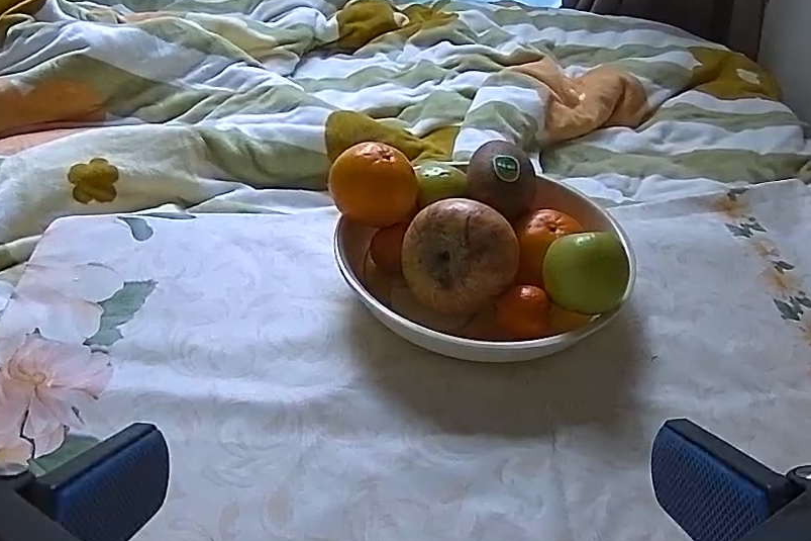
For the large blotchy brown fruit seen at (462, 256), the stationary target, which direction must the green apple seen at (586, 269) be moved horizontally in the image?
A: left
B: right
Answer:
A
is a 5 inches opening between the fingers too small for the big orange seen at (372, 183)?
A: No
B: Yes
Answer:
A
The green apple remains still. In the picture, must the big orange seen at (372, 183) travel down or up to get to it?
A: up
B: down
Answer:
B
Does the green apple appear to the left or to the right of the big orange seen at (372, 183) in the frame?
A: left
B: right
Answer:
B
